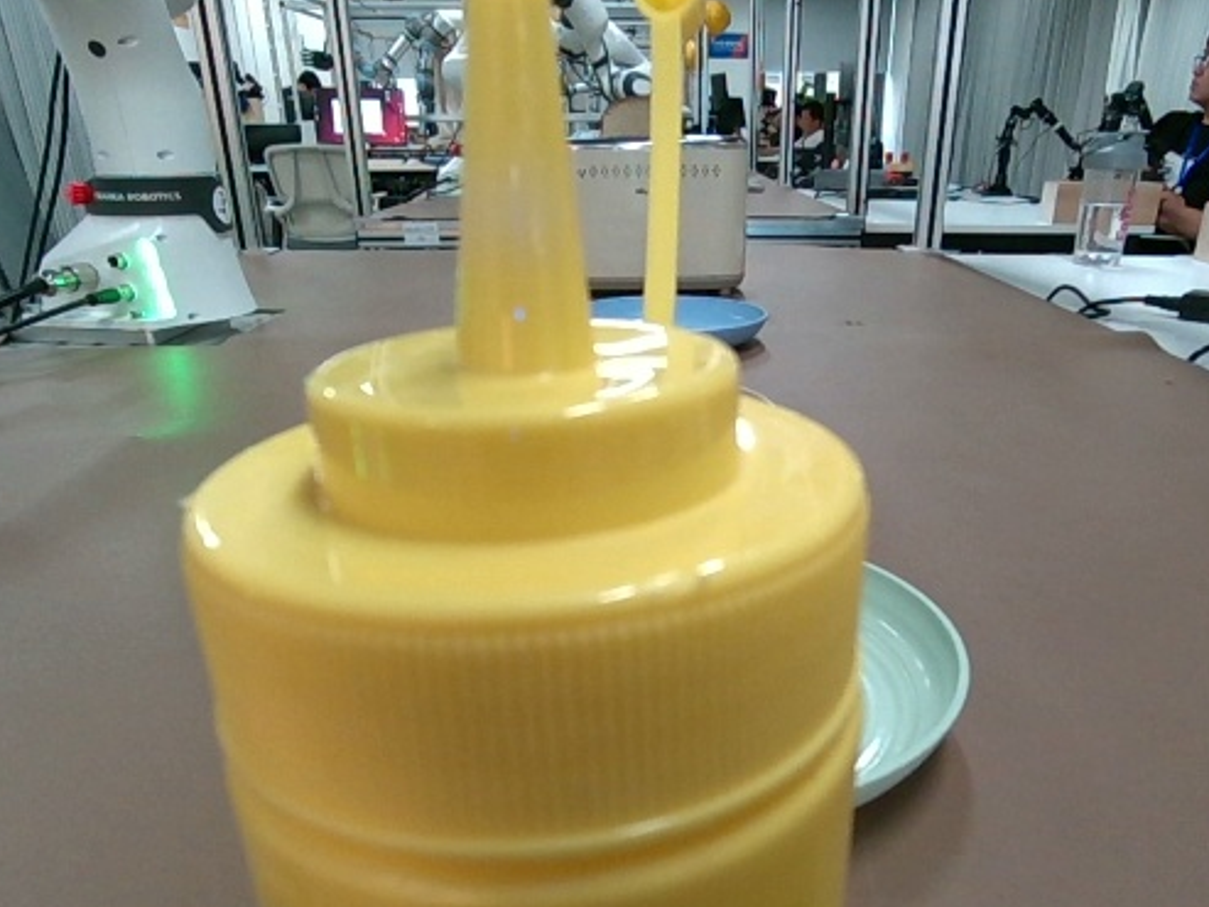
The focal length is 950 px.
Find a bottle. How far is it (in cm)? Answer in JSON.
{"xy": [533, 709], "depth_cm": 7.3}
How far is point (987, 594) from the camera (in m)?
0.433
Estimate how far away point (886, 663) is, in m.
0.357
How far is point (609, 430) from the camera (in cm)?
7.7
